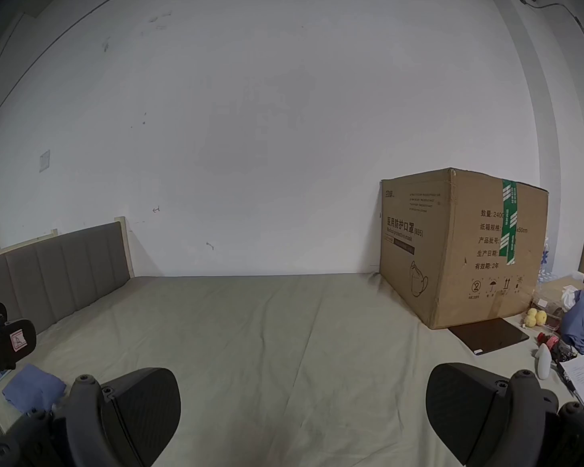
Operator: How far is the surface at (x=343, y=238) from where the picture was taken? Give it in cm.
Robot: 117.7
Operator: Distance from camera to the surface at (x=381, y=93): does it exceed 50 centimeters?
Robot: Yep.
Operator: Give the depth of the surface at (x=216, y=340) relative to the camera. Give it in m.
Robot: 0.598
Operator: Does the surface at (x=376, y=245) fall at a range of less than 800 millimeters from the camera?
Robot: Nope.
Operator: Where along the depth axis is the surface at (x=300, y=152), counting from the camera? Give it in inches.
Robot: 44.0
